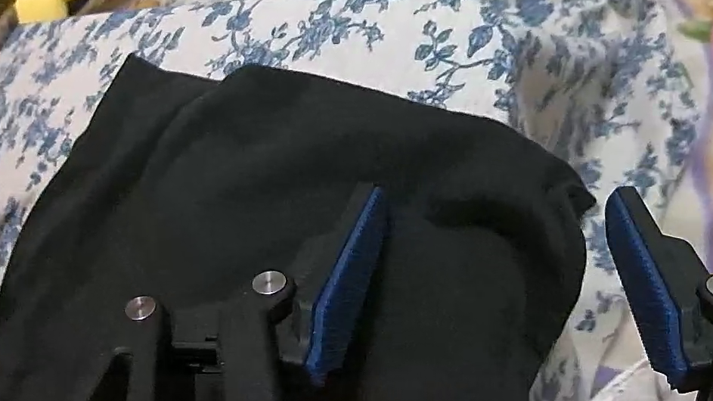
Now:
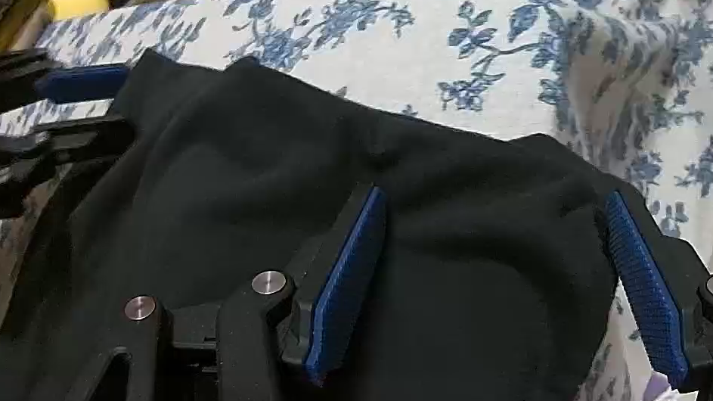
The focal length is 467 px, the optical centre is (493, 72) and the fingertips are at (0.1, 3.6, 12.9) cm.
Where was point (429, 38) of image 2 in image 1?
[398, 53]
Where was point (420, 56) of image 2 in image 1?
[390, 68]
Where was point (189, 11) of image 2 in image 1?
[166, 21]
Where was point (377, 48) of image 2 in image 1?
[351, 61]
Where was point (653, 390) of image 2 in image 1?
[603, 377]
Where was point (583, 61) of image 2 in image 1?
[530, 74]
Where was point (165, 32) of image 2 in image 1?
[143, 40]
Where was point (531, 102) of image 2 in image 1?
[487, 109]
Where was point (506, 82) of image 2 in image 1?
[466, 91]
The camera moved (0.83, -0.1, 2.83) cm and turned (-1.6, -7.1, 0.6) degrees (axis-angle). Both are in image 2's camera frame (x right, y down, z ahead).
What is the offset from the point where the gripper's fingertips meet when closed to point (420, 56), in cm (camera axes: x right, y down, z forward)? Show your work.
Same point in image 1: (390, 68)
Lens distortion: small
With the camera's turn undone = (390, 68) rotated by (1.6, 7.1, -0.6) degrees = (449, 56)
Shift in x = 449 - 420 = 29 px
Pixels from centre = 449 - 493 = -44 px
Depth = (focal length * move right - pixels from centre * move ahead) / shift = (467 * 0.83 - (-44) * 2.83) / 29 = (387.61 - (-124.52)) / 29 = 512.13 / 29 = 17.7 cm
Right of the camera = (x - centre x) * depth / focal length = (420 - 493) * 17.7 / 467 = -2.8 cm
Down from the camera = (y - centre y) * depth / focal length = (56 - 72) * 17.7 / 467 = -0.6 cm
Offset = (right, down, depth) - fingertips = (-2.8, -0.6, 17.7) - (0.1, 3.6, 12.9) = (-2.9, -4.2, 4.8) cm
Would the fingertips close on that exact spot? no
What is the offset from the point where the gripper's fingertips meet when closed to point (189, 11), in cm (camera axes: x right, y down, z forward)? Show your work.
Same point in image 1: (166, 21)
Lens distortion: too large to triangulate
Depth by eye: about 24.8 cm
Right of the camera: about -19.3 cm
Down from the camera: about -3.8 cm
Offset = (right, down, depth) - fingertips = (-19.3, -3.8, 24.8) - (0.1, 3.6, 12.9) = (-19.4, -7.4, 11.9) cm
Would the fingertips close on that exact spot? no
